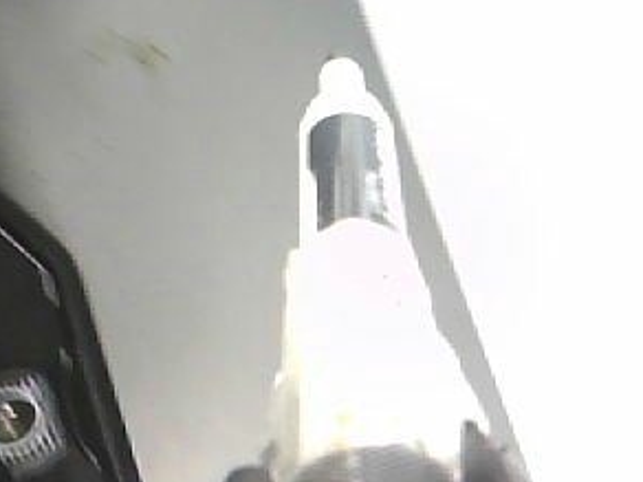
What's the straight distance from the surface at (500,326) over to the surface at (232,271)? 69.9 cm
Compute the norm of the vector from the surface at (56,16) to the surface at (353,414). 112.4 cm
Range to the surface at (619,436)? 40.9 cm
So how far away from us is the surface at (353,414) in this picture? 11.0 cm
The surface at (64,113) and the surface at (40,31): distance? 9.3 cm
